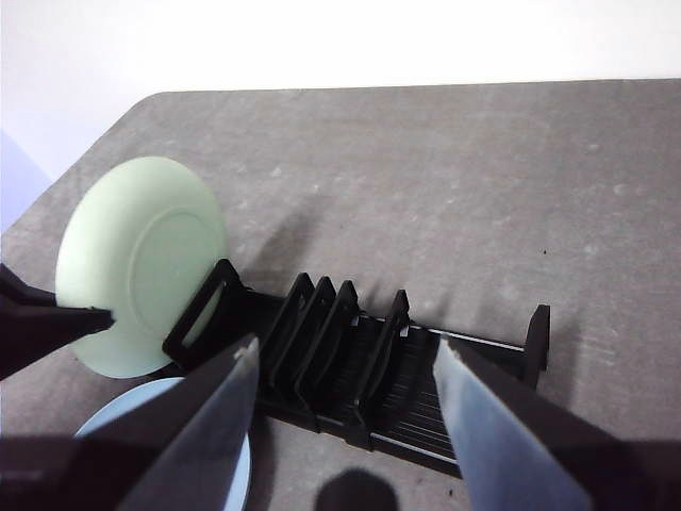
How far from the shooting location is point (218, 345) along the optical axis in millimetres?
488

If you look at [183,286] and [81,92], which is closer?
[183,286]

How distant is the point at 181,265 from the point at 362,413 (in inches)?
7.92

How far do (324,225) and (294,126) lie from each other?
0.763ft

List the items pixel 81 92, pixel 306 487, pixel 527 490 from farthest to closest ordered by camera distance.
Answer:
pixel 81 92
pixel 306 487
pixel 527 490

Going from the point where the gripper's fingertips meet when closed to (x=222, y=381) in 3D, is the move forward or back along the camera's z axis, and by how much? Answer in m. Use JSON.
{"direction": "back", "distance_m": 0.035}

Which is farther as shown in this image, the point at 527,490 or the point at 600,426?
the point at 600,426

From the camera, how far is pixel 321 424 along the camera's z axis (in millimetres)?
403

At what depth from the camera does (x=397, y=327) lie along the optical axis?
41.0cm

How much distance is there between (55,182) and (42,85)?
1.343 feet

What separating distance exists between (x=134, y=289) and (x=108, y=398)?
0.194 metres

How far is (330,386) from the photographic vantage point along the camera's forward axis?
41.7 cm

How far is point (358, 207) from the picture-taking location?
22.87 inches

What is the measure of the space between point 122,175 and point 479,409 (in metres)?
0.347

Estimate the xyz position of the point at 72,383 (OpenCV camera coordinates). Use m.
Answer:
(-0.301, 0.142, 0.526)

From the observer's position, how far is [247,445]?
0.407 m

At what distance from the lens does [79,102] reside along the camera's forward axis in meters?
1.080

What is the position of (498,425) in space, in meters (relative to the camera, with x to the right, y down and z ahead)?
(0.028, 0.033, 0.092)

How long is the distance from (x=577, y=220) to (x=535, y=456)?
0.450 metres

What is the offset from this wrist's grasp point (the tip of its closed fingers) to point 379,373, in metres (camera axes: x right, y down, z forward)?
(0.025, 0.071, 0.255)

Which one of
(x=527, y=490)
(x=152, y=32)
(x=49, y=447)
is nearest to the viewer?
(x=49, y=447)

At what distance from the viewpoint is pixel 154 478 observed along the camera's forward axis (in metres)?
0.073

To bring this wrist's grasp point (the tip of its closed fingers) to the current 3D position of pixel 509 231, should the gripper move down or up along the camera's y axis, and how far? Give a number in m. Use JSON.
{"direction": "up", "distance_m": 0.049}

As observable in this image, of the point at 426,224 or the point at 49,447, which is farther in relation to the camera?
the point at 426,224

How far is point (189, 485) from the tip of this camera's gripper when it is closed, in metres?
0.058

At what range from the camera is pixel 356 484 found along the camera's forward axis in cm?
37.8

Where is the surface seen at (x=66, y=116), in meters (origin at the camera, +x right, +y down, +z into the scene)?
(-0.668, -0.325, 1.139)
